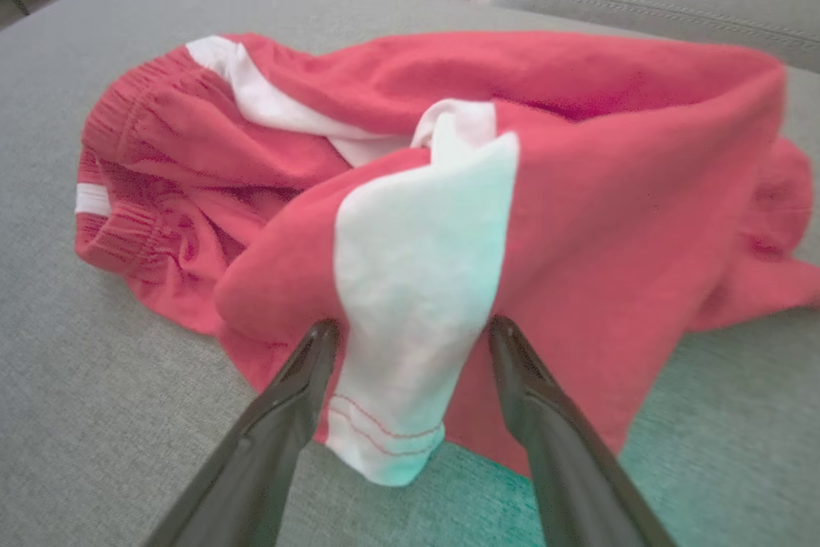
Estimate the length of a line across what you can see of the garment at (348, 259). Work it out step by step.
Actual size ≈ 24.9 cm
Endpoints: (88, 262), (791, 255)
Size in the image = √((791 - 88)² + (262 - 255)²) = 703 px
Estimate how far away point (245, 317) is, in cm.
11.5
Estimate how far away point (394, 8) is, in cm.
26.5
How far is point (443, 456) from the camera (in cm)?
11.4
